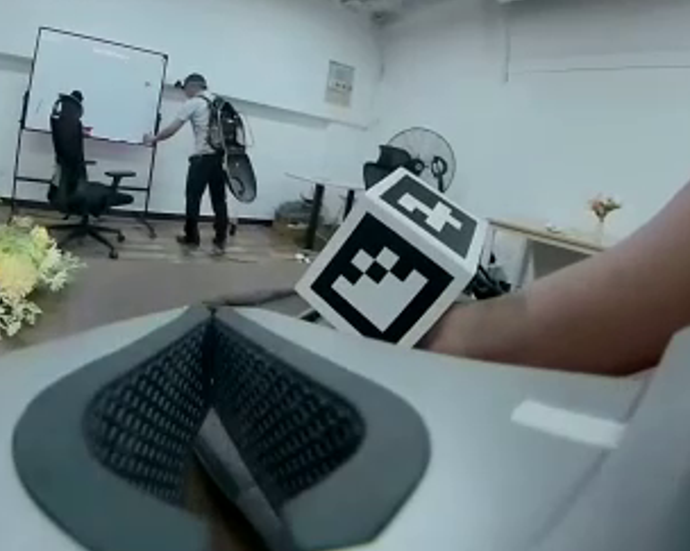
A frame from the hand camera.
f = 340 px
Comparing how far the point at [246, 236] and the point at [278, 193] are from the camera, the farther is the point at [278, 193].
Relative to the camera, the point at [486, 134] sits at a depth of 3.51m.
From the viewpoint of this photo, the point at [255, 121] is 3.34m away.
